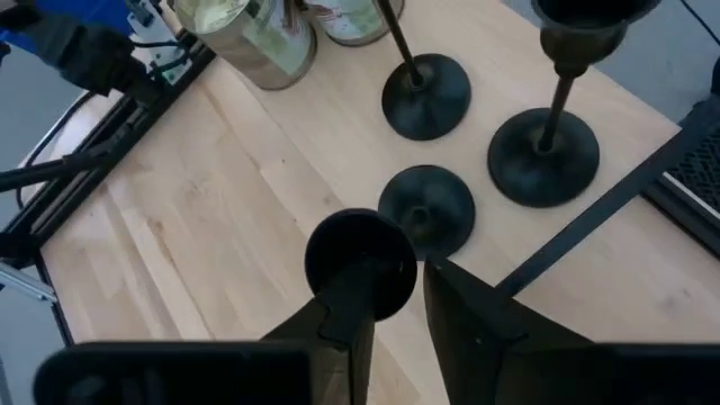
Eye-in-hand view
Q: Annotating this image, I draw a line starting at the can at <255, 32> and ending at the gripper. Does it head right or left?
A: Right.
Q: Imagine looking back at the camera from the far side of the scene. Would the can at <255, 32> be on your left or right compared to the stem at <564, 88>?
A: Right.
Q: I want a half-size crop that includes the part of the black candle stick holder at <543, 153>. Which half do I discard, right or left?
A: Left.
